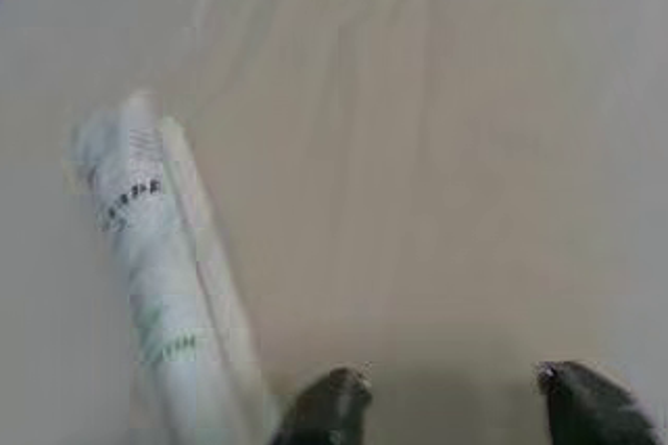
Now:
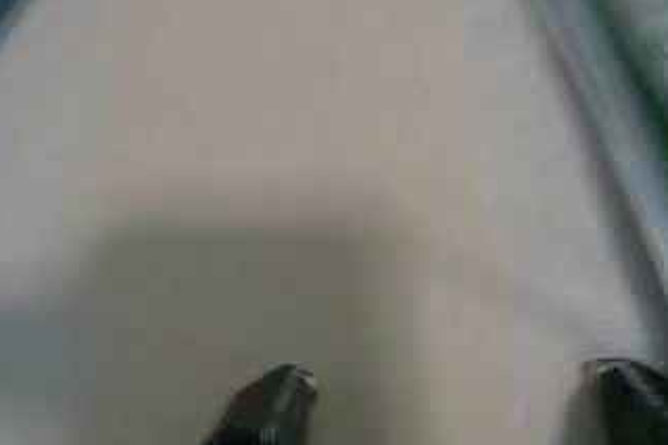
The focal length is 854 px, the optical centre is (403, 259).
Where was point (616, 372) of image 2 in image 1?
on the gripper
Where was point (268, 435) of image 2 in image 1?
on the gripper
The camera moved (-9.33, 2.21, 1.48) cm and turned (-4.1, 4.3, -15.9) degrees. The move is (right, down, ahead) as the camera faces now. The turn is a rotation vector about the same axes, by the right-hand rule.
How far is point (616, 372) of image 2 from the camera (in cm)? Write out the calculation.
Match in image 1: it moves with the camera, so can't triangulate
Depth ~ 10.7 cm
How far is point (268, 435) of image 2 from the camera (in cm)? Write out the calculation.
Match in image 1: it moves with the camera, so can't triangulate
Depth ~ 8.7 cm
